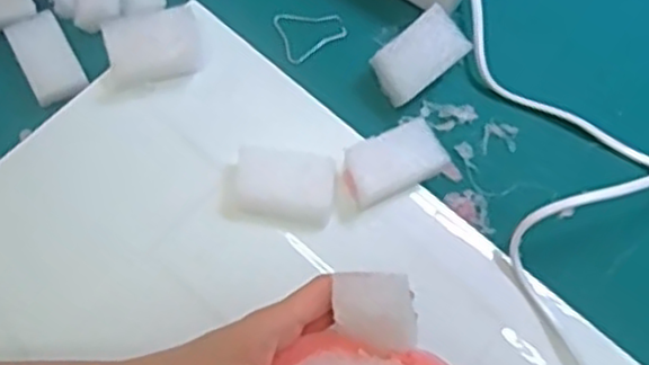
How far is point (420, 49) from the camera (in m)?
0.413
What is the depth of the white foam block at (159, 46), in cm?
40.9
